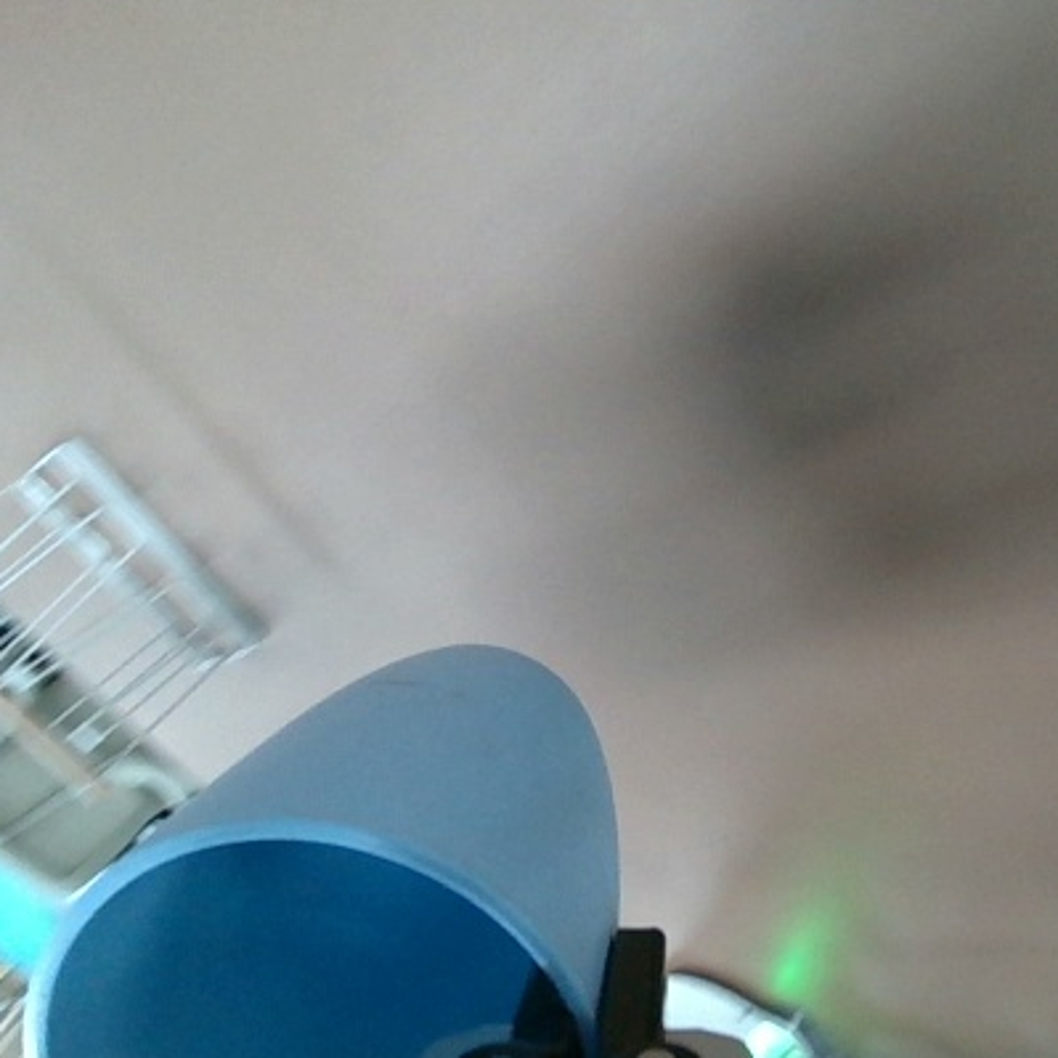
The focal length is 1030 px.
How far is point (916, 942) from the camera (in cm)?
72.7
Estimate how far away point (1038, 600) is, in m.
0.485
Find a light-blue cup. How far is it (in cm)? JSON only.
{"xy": [351, 908], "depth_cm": 21.1}
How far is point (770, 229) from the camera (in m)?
0.423
